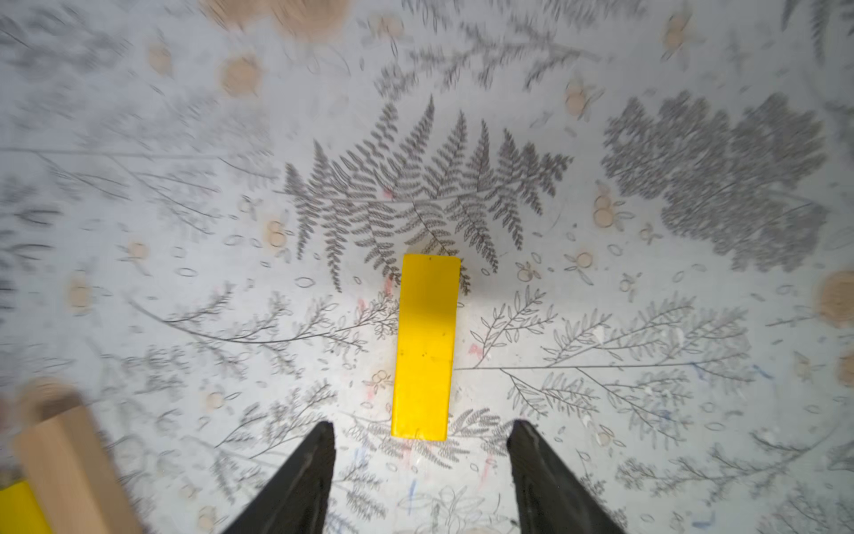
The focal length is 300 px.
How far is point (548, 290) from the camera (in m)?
0.168
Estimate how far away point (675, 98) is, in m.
0.162
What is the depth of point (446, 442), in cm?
17.2
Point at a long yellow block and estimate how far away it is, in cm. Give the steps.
Location: (431, 273)
Edge pixels: (417, 438), (432, 255)
Size in the image = √((432 − 417)² + (438 − 255)²) = 184 px
True size ≈ 8.9 cm
Distance = focal length × true size / size in the image = 300 × 8.9 / 184 = 14.5 cm
